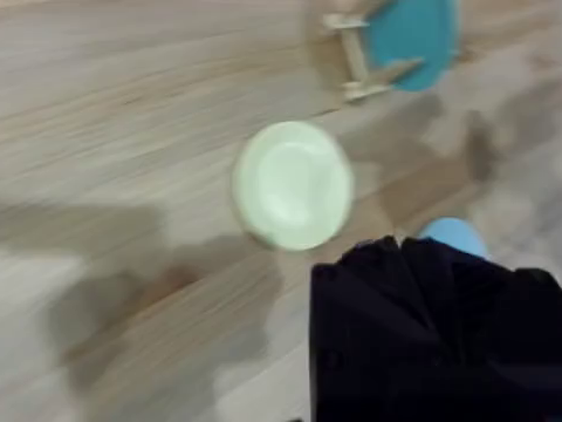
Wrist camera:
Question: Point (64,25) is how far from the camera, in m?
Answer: 0.319 m.

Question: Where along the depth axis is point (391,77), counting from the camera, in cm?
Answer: 40.5 cm.

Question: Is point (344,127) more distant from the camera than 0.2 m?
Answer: Yes.

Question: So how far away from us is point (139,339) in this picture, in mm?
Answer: 315 mm.

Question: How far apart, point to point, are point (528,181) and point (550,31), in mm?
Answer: 238 mm.

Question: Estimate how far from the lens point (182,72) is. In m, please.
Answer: 0.354 m.

